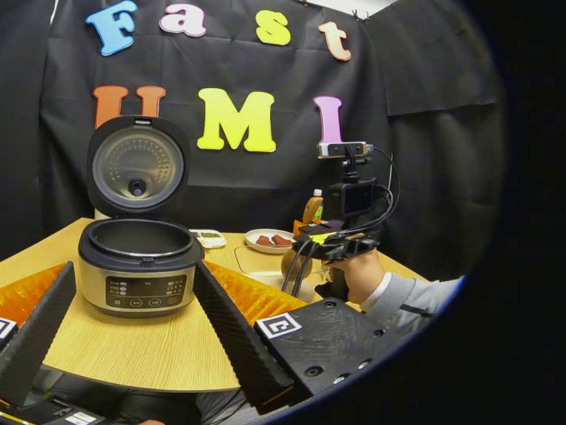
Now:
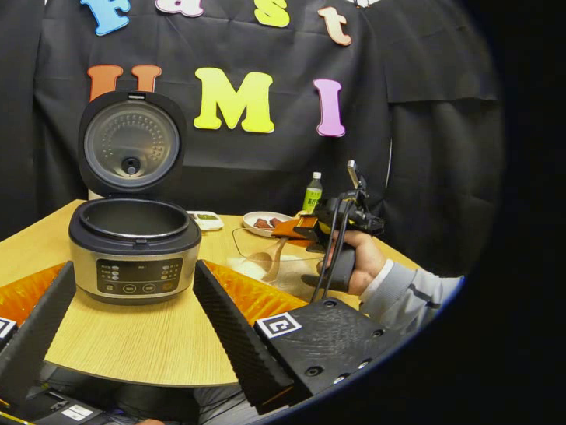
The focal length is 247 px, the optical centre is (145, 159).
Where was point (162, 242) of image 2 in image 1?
[168, 260]
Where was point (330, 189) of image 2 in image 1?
[331, 204]
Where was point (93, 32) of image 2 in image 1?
[99, 52]
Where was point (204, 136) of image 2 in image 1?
[207, 156]
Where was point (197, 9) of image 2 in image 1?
[200, 29]
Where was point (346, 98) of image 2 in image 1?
[346, 114]
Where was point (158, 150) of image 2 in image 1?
[164, 173]
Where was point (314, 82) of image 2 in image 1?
[315, 100]
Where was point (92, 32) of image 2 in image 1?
[98, 52]
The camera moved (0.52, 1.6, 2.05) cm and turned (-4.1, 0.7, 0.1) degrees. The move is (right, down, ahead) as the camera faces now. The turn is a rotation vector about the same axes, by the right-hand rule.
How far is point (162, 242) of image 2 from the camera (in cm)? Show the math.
In image 1: (168, 260)
Lens distortion: too large to triangulate
Estimated depth ≈ 32.7 cm
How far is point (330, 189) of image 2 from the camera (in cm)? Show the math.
In image 1: (331, 204)
Lens distortion: too large to triangulate
Estimated depth ≈ 88.2 cm
